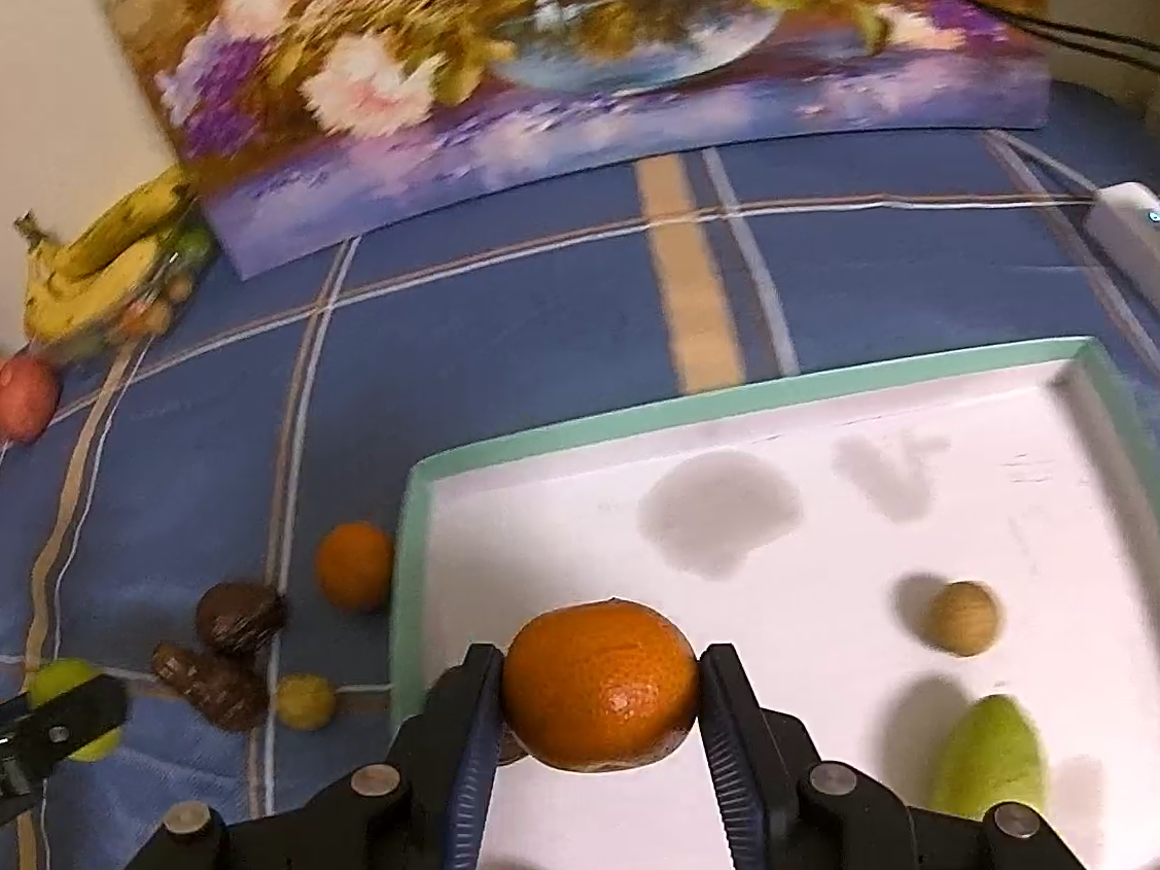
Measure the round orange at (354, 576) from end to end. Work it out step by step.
Real size ≈ 3.5 cm
Edge pixels: (354, 522), (354, 611)
Apparent size = 611 - 522 = 89 px
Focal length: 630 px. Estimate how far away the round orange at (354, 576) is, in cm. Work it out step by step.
Distance = focal length × real size / apparent size = 630 × 3.5 / 89 = 24.8 cm
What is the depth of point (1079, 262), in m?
0.251
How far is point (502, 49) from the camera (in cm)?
29.1
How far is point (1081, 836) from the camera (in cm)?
14.7
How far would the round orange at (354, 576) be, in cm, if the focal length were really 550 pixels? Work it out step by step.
Distance = focal length × real size / apparent size = 550 × 3.5 / 89 = 21.6 cm
